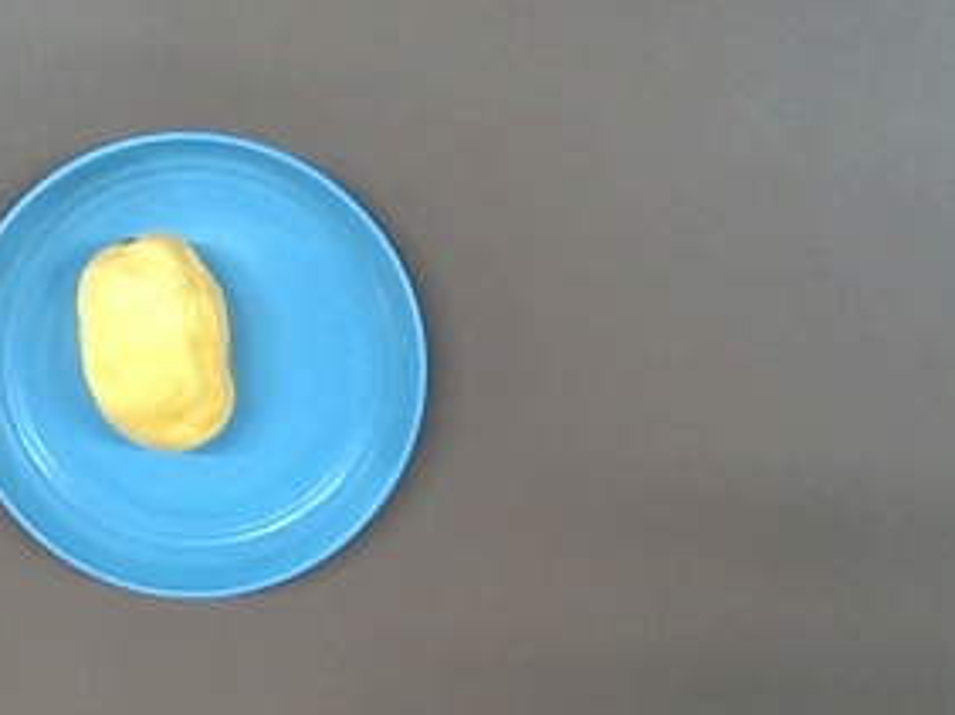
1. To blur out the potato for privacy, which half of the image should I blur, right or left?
Left
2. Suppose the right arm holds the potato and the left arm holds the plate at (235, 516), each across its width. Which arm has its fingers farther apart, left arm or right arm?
Left arm
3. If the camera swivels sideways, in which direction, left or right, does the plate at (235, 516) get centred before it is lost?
Left
